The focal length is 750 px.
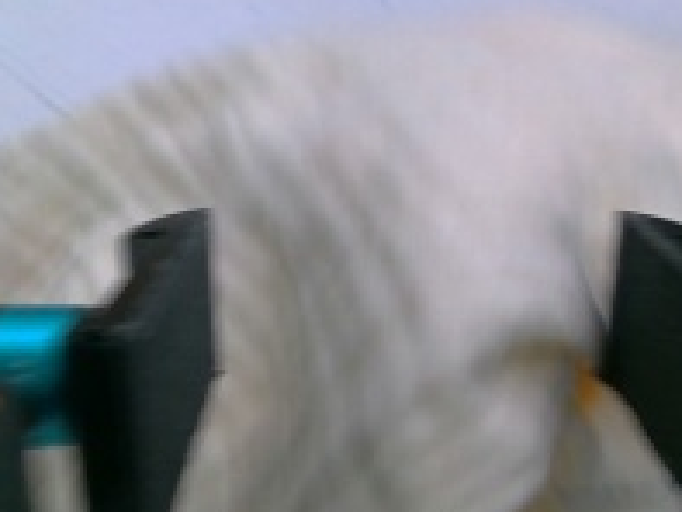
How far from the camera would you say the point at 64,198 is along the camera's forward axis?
168 millimetres

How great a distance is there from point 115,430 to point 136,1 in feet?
0.725

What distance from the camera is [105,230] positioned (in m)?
0.162

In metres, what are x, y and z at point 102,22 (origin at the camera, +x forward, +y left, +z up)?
(0.249, 0.080, 0.078)

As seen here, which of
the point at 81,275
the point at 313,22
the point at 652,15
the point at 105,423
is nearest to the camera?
the point at 105,423

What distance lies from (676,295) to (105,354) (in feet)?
0.210

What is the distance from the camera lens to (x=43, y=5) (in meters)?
0.251

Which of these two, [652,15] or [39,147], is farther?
[652,15]

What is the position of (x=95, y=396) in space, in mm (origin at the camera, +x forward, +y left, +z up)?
(73, 24, -14)

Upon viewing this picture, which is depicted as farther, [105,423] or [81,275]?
[81,275]

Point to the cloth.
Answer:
(420, 268)

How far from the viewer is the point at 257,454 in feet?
0.427

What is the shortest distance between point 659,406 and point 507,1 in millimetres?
245

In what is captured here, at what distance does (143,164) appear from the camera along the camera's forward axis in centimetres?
16.7

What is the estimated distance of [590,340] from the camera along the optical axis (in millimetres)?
117

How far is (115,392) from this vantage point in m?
0.073

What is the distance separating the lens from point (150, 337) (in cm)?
7.7

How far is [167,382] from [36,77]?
17.3 centimetres
